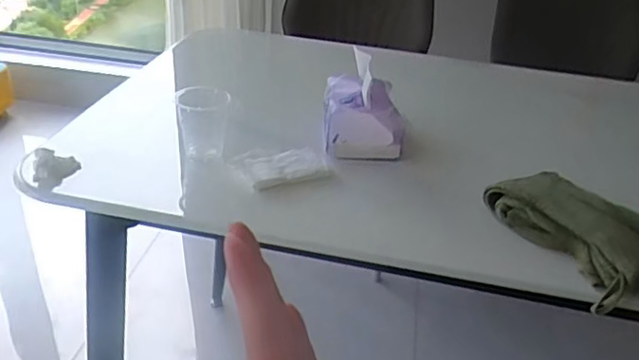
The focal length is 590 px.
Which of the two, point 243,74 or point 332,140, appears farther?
point 243,74

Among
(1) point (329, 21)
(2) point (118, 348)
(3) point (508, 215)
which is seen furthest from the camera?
(1) point (329, 21)

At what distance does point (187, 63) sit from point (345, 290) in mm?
987

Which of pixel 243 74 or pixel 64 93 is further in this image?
pixel 64 93

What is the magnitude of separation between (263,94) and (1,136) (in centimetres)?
120.1

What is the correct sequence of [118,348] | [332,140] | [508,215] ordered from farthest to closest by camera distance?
[118,348] > [332,140] > [508,215]

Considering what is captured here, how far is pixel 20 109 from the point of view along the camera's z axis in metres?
2.400

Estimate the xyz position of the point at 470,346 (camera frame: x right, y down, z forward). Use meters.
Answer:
(0.411, 0.452, 1.594)

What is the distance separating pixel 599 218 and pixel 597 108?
58.0 centimetres

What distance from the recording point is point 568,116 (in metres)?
1.179

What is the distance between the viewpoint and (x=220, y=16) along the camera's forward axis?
2.099 meters

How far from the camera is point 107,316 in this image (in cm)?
81.4

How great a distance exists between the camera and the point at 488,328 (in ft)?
5.047

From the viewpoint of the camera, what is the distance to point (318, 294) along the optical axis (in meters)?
1.801

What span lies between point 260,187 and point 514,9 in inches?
53.88

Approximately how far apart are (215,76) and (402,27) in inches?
29.00

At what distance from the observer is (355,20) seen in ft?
5.686

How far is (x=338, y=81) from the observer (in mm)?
838

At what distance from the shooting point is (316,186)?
74.6 centimetres

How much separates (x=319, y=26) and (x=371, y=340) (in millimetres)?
957

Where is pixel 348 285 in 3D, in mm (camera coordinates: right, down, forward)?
(86, 315, 1748)

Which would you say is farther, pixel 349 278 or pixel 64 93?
pixel 64 93

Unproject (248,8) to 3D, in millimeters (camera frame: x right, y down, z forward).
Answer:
(-261, -636, 2170)
